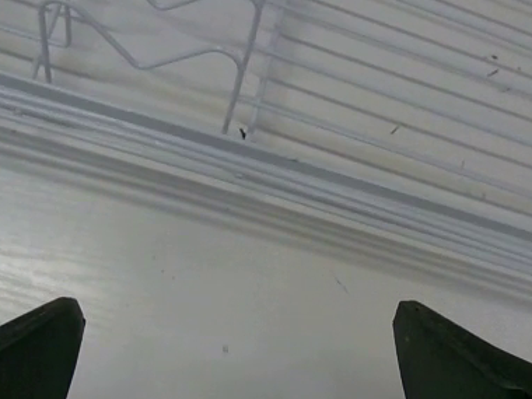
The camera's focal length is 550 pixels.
fingertip-to-dish rack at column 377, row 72 distance = 23 cm
